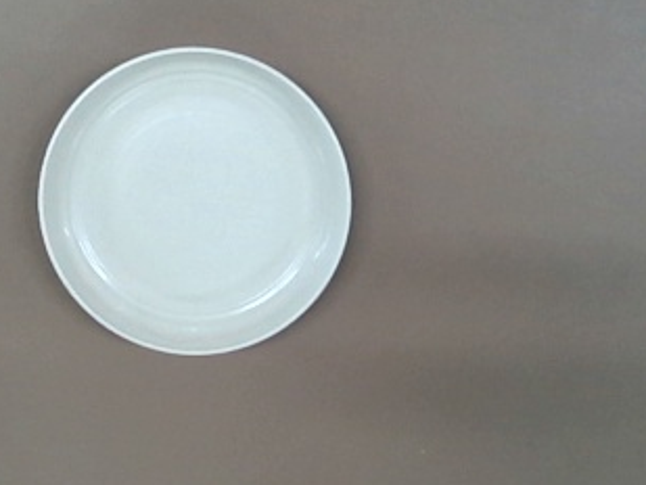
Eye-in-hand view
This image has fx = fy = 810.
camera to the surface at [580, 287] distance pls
about 57.2 cm
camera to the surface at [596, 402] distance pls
about 59.1 cm
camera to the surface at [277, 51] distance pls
about 51.8 cm
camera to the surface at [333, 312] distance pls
about 55.9 cm
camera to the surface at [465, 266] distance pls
about 56.1 cm
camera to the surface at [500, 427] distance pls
about 58.8 cm
